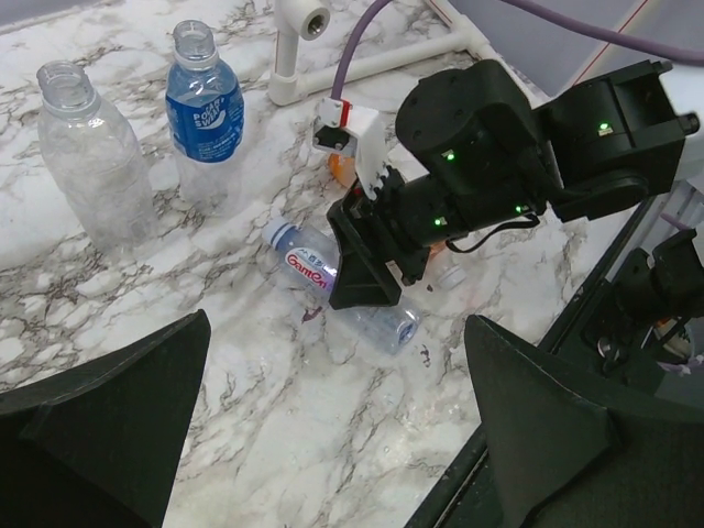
Relative to the gripper's fingertips, the more distant of the blue label @ (206, 131) and the white bottle cap @ (277, 226) is the white bottle cap.
With respect to the blue-labelled bottle @ (204, 94), the fingertips show up on the right side of the frame.
The answer for where the blue-labelled bottle @ (204, 94) is vertically in the image relative to the white bottle cap @ (277, 226) is up.
